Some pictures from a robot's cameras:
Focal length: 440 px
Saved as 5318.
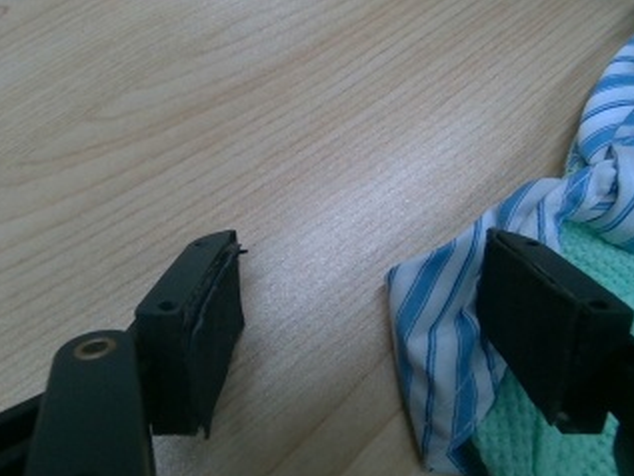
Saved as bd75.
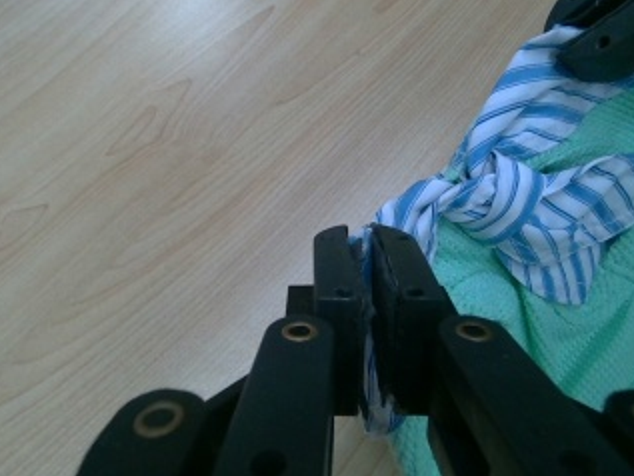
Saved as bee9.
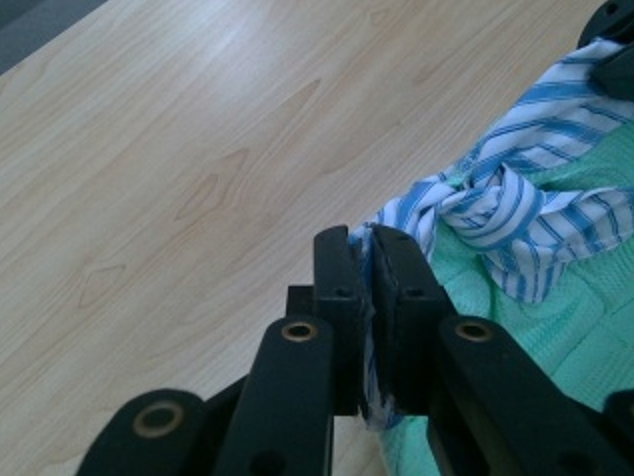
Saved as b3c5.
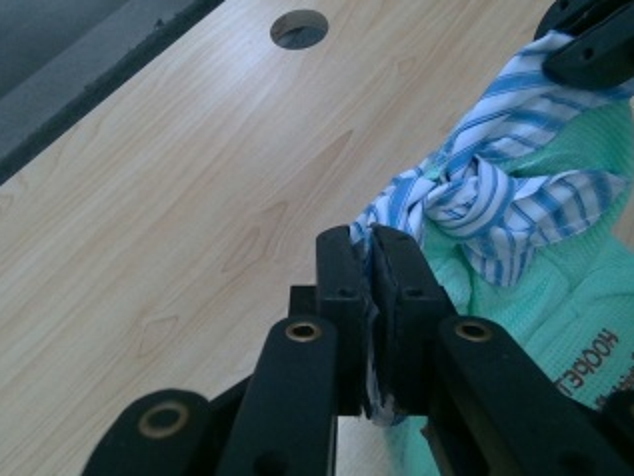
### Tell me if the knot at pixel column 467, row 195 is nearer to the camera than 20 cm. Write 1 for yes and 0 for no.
1

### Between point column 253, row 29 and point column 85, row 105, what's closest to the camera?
Pretty sure it's point column 253, row 29.

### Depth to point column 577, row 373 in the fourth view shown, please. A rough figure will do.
The camera is 20 cm from point column 577, row 373 in the fourth view shown.

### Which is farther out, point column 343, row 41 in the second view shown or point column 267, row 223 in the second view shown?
Point column 343, row 41 in the second view shown.

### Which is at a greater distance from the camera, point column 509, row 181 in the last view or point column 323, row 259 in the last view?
Point column 509, row 181 in the last view is further.

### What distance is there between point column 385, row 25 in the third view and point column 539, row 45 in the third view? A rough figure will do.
That's roughly 11 cm.

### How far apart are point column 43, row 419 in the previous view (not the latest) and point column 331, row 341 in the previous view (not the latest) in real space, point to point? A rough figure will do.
I get 20 cm.

